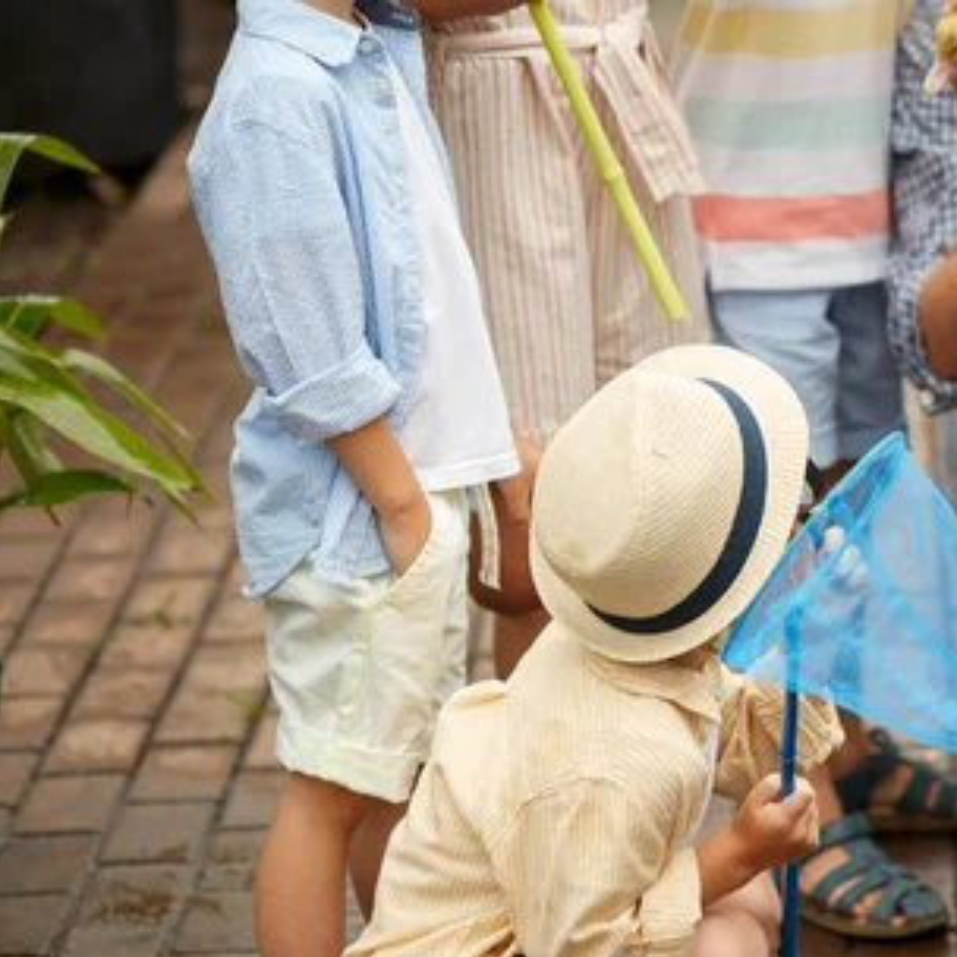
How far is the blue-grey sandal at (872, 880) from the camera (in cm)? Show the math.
Endpoints: (799, 908), (948, 909)
Real span ≈ 21.6 cm
Span in the image = √((948 - 799)² + (909 - 908)²) = 149 px
Focal length ≈ 2840 px
Depth = focal length × real span / span in the image = 2840 × 21.6 / 149 = 411.7 cm
